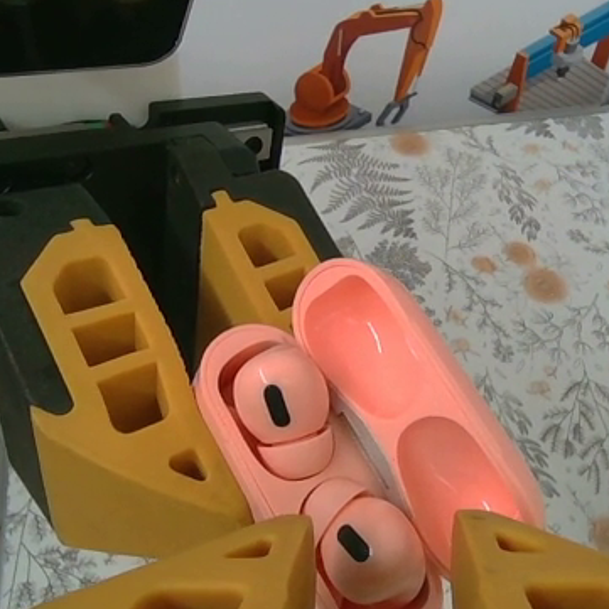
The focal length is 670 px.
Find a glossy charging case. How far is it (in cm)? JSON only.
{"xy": [420, 444], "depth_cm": 10.9}
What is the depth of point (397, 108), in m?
0.780
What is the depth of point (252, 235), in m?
0.142
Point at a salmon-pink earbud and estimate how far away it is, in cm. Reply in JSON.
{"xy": [371, 549], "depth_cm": 10.0}
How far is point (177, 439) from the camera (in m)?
0.110
